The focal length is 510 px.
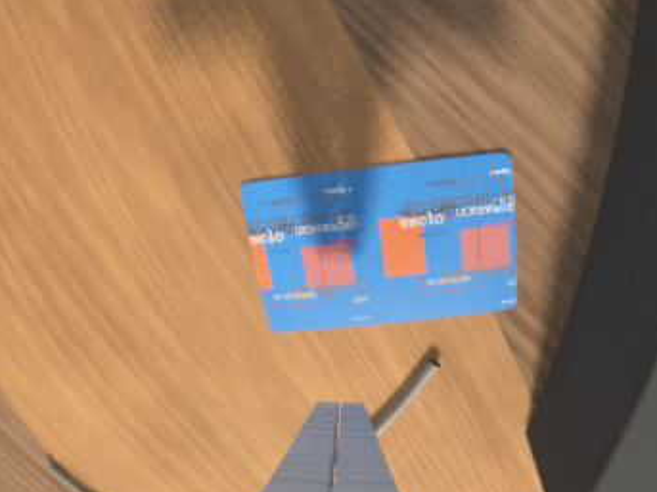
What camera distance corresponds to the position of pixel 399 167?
152mm

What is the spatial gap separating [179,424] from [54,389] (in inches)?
2.49

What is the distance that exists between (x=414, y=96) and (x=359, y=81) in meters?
0.017

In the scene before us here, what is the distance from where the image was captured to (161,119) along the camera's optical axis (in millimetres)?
156

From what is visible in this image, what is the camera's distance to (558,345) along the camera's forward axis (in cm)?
16.7

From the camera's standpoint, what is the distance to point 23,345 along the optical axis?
0.199 meters

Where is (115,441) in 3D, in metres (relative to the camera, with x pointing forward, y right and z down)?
(0.211, -0.099, 0.091)

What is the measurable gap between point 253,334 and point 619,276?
4.85 inches

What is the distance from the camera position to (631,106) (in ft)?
0.425

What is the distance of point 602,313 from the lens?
0.137 metres

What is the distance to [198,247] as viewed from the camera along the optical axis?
0.559 ft

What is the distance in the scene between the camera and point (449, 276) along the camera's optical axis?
16.3cm

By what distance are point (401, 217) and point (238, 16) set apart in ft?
0.264

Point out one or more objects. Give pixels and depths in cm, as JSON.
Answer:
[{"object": "card", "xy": [385, 242], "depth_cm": 16.1}]

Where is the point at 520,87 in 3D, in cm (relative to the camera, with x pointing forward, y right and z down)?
(14.0, 5.7, -4.7)
